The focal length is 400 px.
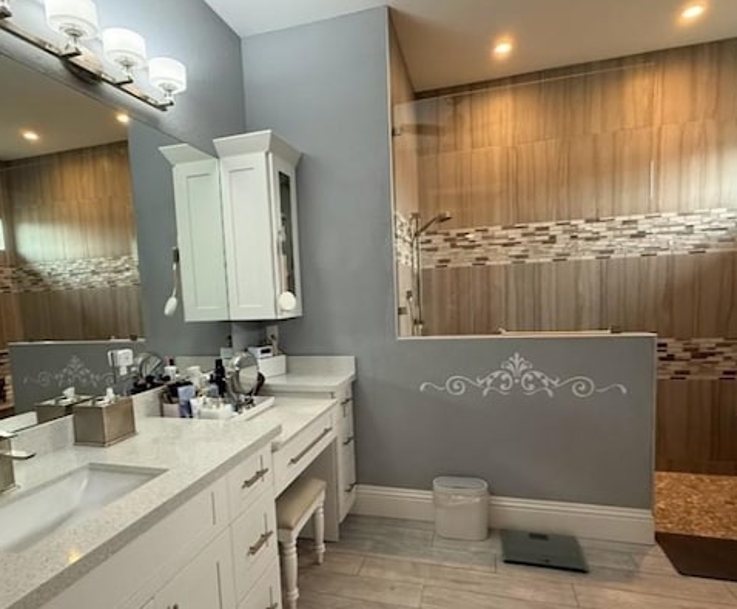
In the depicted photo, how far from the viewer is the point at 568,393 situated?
6.80ft

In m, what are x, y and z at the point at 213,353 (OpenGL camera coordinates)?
(-0.80, -0.27, -2.22)

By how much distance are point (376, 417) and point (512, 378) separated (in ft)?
2.80

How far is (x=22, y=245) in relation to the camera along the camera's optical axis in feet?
4.71

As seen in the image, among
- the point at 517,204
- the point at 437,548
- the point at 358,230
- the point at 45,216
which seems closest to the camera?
the point at 45,216

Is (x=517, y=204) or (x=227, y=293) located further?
(x=517, y=204)

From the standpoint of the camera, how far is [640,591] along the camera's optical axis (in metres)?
1.60

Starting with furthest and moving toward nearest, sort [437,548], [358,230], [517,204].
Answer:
[517,204] → [358,230] → [437,548]

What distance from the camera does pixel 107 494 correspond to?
4.13 ft

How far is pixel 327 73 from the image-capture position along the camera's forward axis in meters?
2.54

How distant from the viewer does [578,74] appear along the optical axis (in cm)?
301

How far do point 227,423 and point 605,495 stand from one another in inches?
77.0

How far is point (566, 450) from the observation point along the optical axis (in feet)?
6.80

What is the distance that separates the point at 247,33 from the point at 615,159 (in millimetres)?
2676

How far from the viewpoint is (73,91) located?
1645mm

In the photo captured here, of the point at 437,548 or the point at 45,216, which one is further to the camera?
the point at 437,548

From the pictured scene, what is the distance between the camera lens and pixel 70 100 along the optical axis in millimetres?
1636

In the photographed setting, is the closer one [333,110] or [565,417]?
[565,417]

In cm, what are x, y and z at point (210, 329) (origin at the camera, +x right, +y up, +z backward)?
(-82, -14, -224)

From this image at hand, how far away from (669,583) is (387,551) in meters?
1.35

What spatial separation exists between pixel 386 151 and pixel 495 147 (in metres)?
1.31

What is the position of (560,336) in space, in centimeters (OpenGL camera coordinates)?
(107, -19, -212)

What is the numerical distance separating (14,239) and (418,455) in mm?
2028
